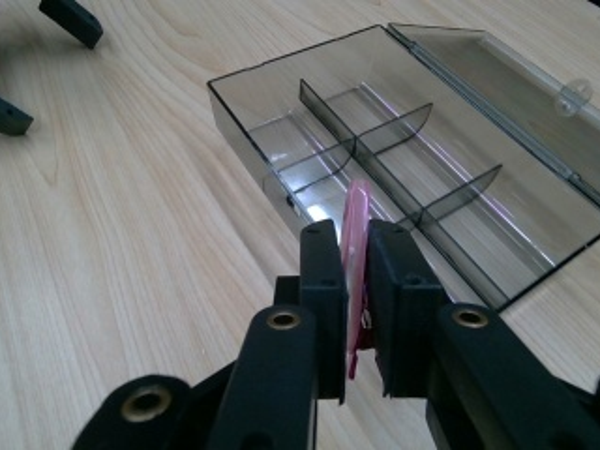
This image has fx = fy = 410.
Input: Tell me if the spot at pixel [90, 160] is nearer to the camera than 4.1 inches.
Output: no
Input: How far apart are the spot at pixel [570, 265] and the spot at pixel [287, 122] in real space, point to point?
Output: 7.5 inches
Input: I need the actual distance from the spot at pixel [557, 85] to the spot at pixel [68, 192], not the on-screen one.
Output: 13.8 inches
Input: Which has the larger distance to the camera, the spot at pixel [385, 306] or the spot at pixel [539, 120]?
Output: the spot at pixel [539, 120]
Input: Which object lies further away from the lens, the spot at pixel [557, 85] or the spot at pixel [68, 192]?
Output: the spot at pixel [557, 85]
